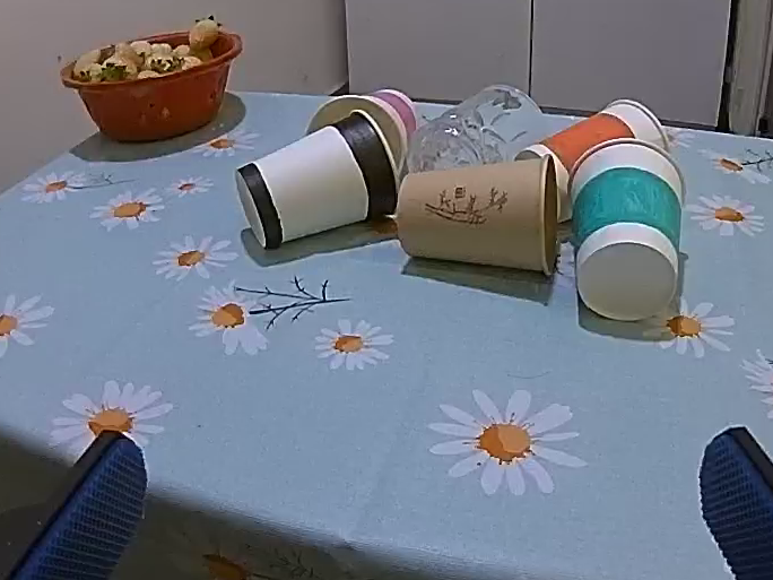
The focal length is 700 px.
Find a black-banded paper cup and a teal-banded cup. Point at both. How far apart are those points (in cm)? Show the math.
Black-banded paper cup: pixel (335, 178), depth ≈ 43.0 cm
Teal-banded cup: pixel (624, 188), depth ≈ 37.0 cm
Difference across the image ≈ 16.5 cm
Depth difference = 43.0 - 37.0 = 6.0 cm
Straight-line distance = √(difference across the image² + depth difference²) = √(16.5² + 6.0²) = 17.6 cm
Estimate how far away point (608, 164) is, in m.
0.392
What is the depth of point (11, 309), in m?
0.387
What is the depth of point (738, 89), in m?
1.576
